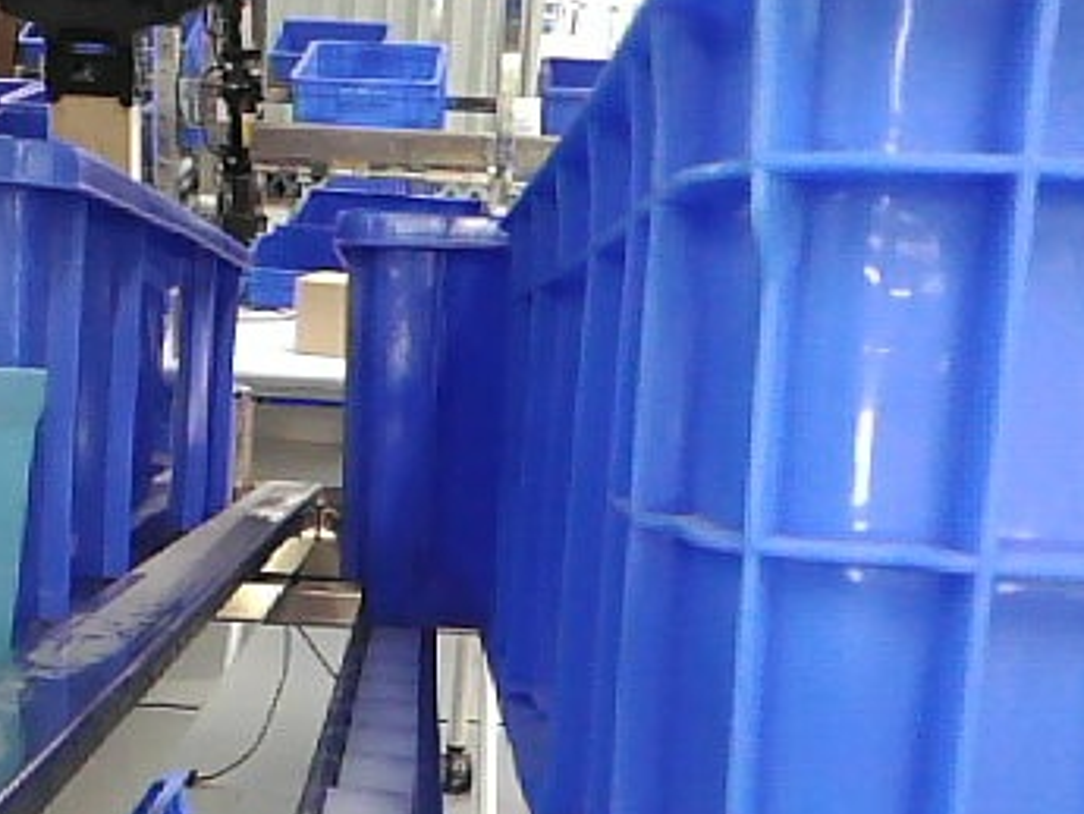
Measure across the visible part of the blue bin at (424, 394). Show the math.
Real size: about 16.9 cm
Edge pixels: (424, 215), (424, 623)
Apparent size = 623 - 215 = 408 px
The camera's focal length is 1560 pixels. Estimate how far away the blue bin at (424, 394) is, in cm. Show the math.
Distance = focal length * real size / apparent size = 1560 * 16.9 / 408 = 64.6 cm
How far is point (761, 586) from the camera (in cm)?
22.3
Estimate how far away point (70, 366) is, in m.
0.534
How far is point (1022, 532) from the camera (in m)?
0.219
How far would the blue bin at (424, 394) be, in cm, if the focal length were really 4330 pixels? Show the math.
Distance = focal length * real size / apparent size = 4330 * 16.9 / 408 = 179.4 cm
